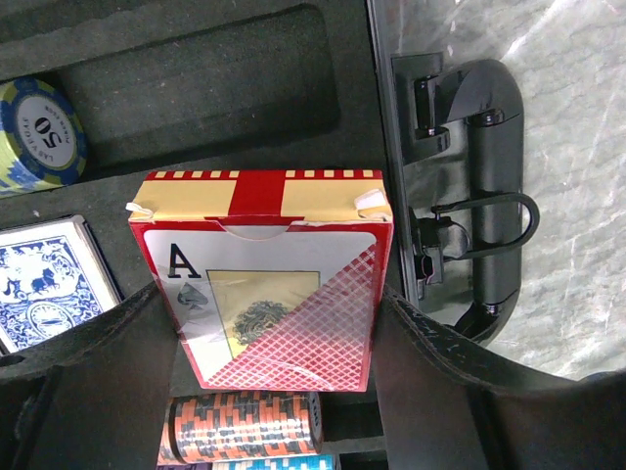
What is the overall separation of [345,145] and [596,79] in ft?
0.396

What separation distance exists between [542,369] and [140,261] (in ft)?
0.772

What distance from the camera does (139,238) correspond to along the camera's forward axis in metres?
0.107

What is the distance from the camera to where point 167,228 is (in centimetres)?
10.4

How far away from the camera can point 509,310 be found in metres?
0.216

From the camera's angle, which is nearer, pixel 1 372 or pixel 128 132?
pixel 1 372

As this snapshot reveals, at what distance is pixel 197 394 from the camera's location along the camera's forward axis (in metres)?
0.205

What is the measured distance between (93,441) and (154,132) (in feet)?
0.416

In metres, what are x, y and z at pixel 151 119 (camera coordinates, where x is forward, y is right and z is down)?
(0.168, -0.066, -0.047)

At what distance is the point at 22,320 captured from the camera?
0.183m

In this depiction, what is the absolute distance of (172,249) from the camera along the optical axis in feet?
0.358

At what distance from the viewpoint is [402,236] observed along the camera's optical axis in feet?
0.533

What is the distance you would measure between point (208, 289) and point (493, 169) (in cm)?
12.9

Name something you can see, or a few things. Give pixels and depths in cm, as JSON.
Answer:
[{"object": "orange-and-black chips", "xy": [240, 427], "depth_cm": 19.7}, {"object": "worktop", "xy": [587, 146], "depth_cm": 19.6}, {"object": "loose deck", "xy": [30, 279], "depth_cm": 17.3}, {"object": "card box", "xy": [269, 285], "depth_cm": 11.7}]

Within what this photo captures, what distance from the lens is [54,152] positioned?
0.153 meters

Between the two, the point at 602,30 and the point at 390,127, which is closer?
the point at 390,127

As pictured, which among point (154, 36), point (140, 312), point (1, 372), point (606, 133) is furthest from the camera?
point (606, 133)

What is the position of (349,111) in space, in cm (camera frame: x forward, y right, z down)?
(14.2, 1.2, -4.1)
